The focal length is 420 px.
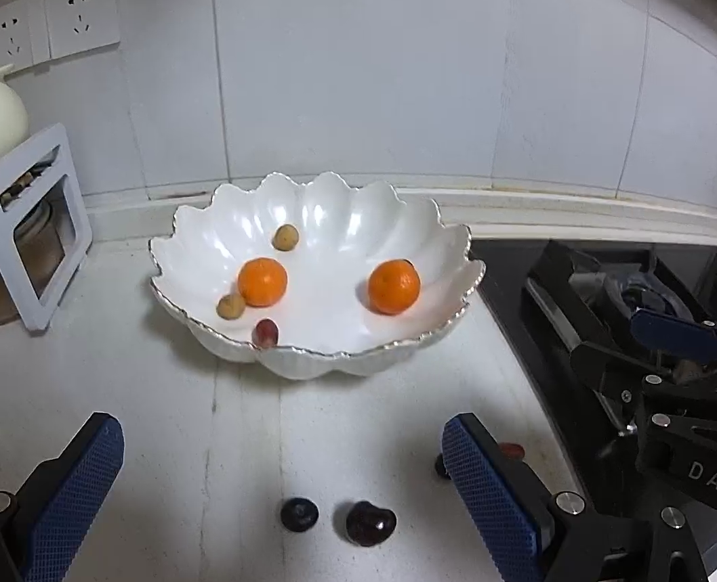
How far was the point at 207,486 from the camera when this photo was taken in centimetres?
23.2

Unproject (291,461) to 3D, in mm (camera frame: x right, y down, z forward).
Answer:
(-41, 113, 256)

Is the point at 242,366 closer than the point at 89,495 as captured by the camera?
No

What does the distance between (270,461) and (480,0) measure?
508 millimetres

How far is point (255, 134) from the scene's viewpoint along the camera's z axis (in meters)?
0.439

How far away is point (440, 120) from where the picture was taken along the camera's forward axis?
0.469 m

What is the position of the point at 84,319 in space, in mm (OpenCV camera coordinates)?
(-265, 27, 342)

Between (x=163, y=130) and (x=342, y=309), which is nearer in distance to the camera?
(x=342, y=309)

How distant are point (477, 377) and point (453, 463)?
23.7 cm

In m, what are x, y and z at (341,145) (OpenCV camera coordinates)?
(-0.015, -0.171, 0.469)

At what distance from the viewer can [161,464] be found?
0.238 m

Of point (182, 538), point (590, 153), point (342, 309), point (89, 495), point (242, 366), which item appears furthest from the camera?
point (590, 153)

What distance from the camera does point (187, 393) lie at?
0.953ft

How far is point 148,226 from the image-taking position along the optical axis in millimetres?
460

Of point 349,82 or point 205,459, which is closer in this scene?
point 205,459

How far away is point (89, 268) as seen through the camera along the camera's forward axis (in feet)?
1.344

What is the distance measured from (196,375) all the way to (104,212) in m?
0.279

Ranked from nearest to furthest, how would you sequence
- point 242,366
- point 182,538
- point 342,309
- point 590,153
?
point 182,538
point 242,366
point 342,309
point 590,153

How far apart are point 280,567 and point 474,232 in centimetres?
44.8

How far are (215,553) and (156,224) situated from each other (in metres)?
0.393

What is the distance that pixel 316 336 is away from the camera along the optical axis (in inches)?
13.51

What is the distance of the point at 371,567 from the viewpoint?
0.663 feet

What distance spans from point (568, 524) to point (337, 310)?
317 millimetres
